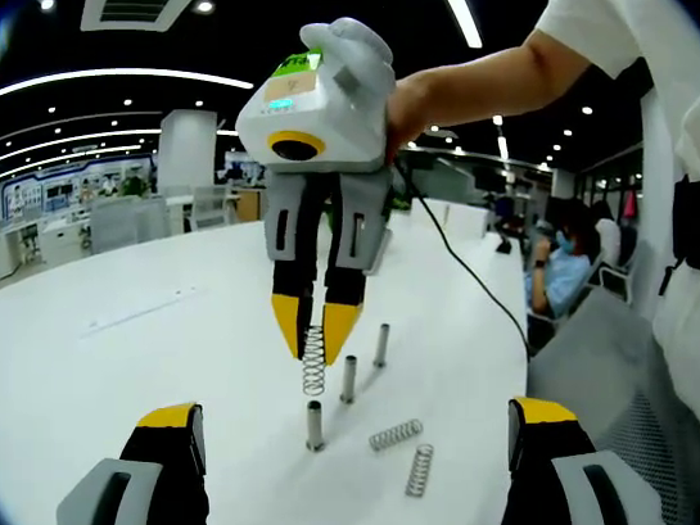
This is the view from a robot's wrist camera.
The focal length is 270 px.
- Farther one, the loose springs at column 396, row 435 or pixel column 423, row 508?
- the loose springs at column 396, row 435
- What's the extra depth of pixel column 446, row 185 beyond pixel column 320, row 399?
- roughly 521.5 cm
- Please report the distance between the lens and pixel column 497, row 301.
- roughly 56.4 cm
